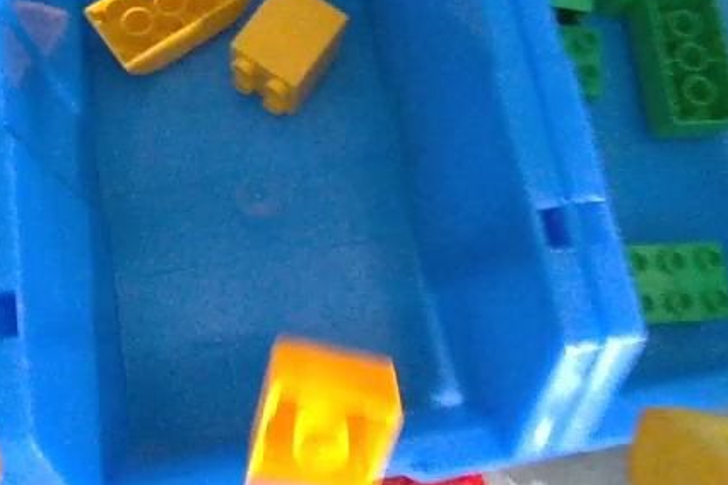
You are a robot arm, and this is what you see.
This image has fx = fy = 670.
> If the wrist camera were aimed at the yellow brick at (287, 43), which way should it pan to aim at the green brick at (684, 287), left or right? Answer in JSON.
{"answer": "right"}
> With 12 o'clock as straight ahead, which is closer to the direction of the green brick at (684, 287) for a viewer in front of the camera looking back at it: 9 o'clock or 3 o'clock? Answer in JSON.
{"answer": "9 o'clock"}
